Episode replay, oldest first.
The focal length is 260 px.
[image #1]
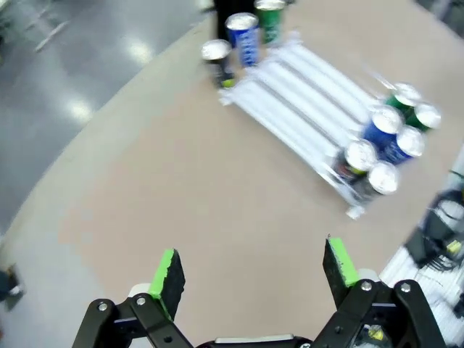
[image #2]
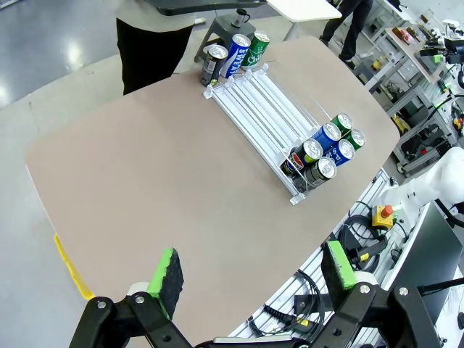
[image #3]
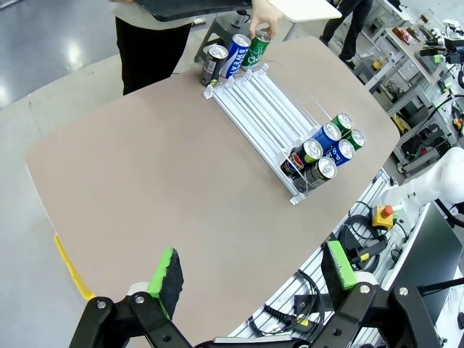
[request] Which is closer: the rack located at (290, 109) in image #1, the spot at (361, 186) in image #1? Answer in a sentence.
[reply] The spot at (361, 186) in image #1 is nearer the lens.
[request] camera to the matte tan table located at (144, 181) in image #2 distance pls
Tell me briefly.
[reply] Depth: 54.9 cm.
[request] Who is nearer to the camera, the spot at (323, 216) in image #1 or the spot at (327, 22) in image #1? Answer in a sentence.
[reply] I'd say the spot at (323, 216) in image #1.
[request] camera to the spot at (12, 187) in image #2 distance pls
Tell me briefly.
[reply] Approximately 114.2 cm.
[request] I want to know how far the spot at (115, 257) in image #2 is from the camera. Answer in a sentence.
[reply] The camera is 47.1 cm from the spot at (115, 257) in image #2.
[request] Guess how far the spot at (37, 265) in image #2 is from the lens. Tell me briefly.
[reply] 105.9 cm from the camera.
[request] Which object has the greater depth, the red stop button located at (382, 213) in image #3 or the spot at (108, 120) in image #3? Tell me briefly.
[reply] Farther: the red stop button located at (382, 213) in image #3
